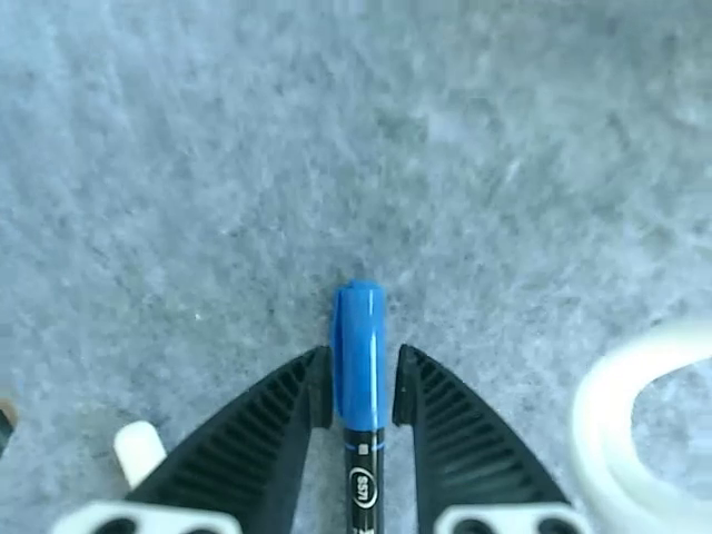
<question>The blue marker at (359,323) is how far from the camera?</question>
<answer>12.8 cm</answer>
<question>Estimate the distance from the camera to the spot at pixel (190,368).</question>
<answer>14.4 cm</answer>
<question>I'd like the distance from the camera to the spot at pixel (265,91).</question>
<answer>14.3 cm</answer>
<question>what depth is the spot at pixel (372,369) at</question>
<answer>12.7 cm</answer>
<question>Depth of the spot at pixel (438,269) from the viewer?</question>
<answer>14.5 cm</answer>
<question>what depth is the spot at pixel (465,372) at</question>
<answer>14.6 cm</answer>
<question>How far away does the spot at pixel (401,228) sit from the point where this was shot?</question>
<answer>14.5 cm</answer>
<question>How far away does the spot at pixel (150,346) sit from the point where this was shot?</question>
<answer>14.4 cm</answer>
